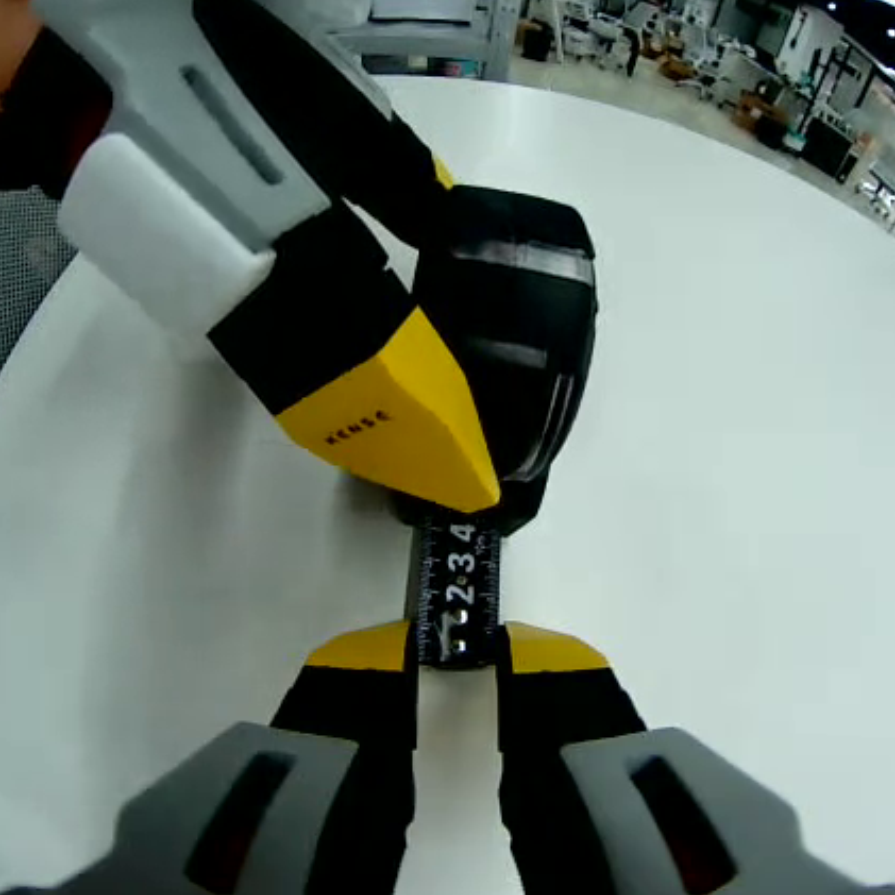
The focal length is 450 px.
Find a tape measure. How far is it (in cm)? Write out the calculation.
Location: (456, 547)
Edge pixels: (417, 592), (498, 592)
Apparent span = 498 − 417 = 81 px
Real span ≈ 2.2 cm
Depth = focal length × real span ÷ apparent span = 450 × 2.2 ÷ 81 = 12.2 cm
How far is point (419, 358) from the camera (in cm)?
7.5
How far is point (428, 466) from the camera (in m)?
0.084
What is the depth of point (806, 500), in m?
0.164
